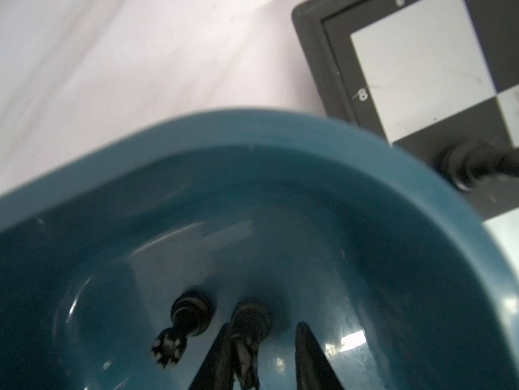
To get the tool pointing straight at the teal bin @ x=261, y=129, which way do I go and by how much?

Left 0.0 inches / up 3.2 inches

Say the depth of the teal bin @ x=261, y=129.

1.5 inches

